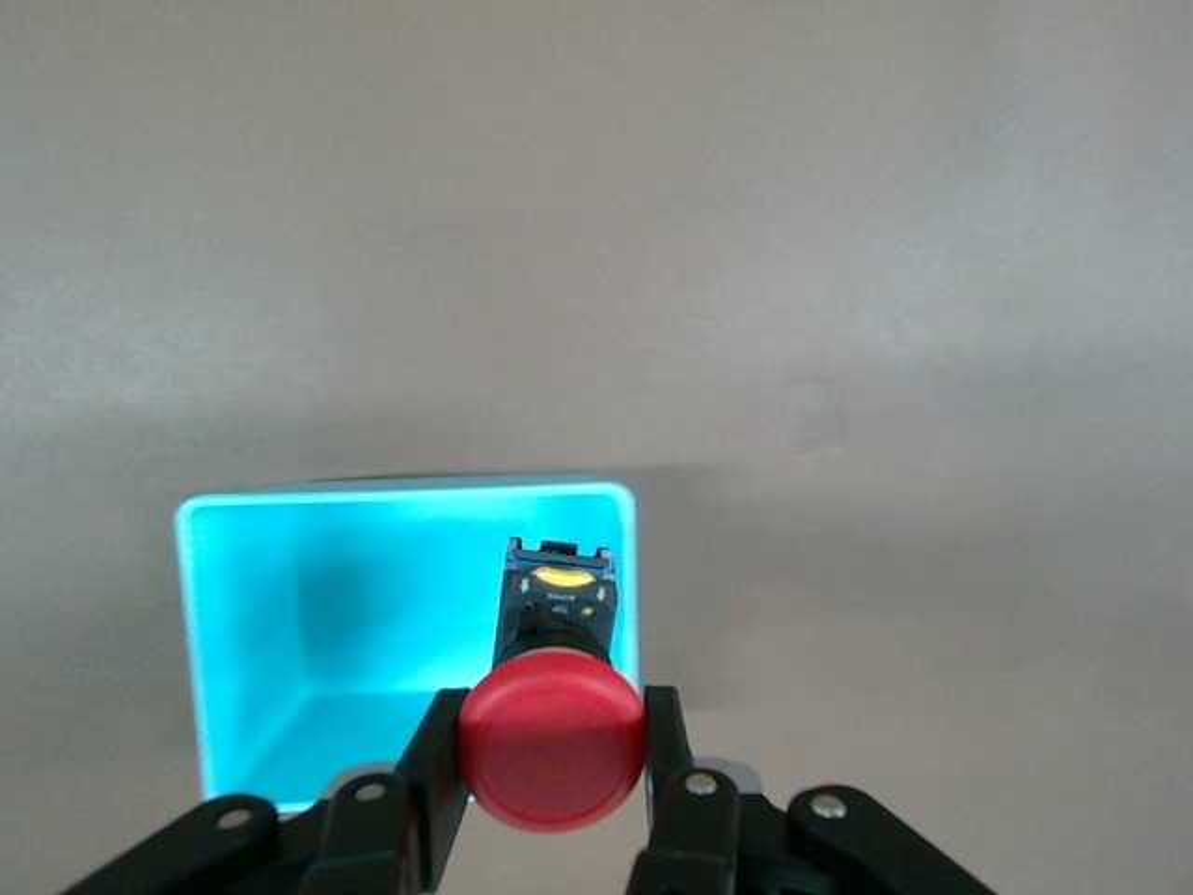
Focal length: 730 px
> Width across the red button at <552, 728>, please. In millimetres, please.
36
